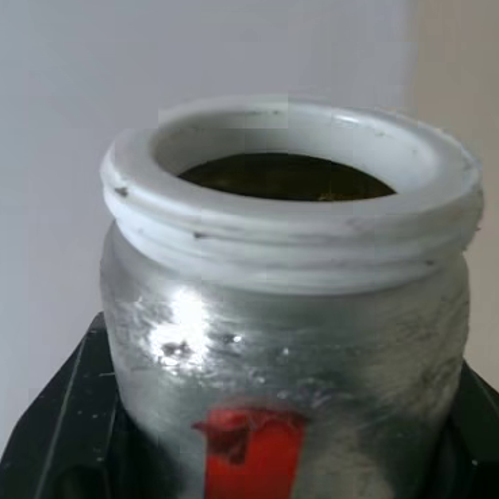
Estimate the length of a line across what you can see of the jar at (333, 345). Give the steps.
Actual size: about 4.1 cm
Endpoints: (110, 345), (464, 345)
Apparent size = 464 - 110 = 354 px
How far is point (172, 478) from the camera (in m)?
0.063
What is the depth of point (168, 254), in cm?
5.5
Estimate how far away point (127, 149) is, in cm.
6.1
